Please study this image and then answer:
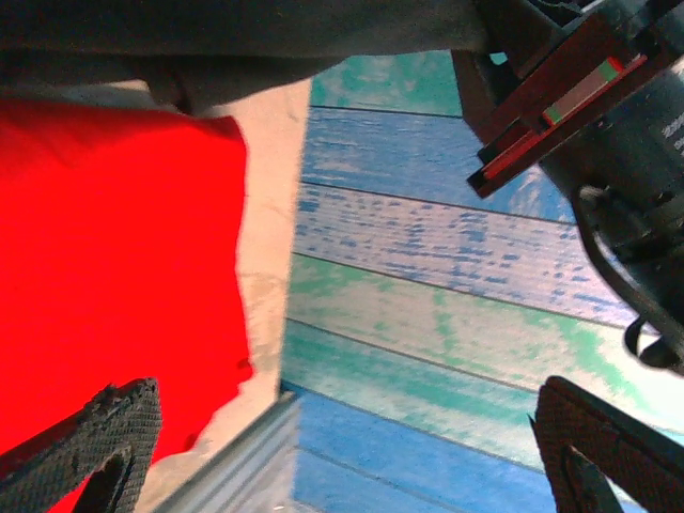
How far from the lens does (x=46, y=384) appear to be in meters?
0.188

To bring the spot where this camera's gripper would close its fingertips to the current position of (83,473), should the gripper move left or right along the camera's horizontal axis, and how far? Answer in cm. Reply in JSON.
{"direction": "left", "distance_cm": 4.5}

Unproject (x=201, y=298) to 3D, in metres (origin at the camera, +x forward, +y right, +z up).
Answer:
(0.279, -0.095, -0.028)

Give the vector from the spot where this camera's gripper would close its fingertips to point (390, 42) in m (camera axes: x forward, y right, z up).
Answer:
(0.062, 0.017, 0.114)

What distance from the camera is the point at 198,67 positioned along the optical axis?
149 millimetres

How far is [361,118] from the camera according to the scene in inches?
16.63

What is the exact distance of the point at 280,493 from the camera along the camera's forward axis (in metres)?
0.504

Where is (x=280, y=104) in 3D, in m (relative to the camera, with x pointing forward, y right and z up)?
(0.334, -0.051, 0.122)

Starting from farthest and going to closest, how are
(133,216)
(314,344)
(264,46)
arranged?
(314,344) → (133,216) → (264,46)

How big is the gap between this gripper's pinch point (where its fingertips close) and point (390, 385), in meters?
0.379

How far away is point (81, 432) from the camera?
69mm

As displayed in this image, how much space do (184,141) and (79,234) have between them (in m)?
0.070

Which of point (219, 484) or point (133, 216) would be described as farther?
point (219, 484)

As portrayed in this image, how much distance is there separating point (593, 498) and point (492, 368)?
1.148ft

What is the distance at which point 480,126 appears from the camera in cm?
18.1

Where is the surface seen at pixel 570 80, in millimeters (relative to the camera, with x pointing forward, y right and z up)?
(142, 78, 60)

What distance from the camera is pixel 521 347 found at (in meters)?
0.394

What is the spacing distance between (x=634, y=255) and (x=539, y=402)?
106mm

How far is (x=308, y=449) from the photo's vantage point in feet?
1.690

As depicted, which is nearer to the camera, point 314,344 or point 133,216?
point 133,216

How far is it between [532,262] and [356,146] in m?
0.205

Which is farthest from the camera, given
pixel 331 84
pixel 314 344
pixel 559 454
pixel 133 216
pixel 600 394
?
pixel 314 344

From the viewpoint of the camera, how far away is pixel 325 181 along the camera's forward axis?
1.474ft

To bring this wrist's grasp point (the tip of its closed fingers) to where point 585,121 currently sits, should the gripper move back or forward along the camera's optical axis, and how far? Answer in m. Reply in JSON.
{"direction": "forward", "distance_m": 0.051}

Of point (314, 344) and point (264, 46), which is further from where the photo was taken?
point (314, 344)

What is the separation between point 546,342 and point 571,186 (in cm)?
26.0

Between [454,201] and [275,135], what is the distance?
179 millimetres
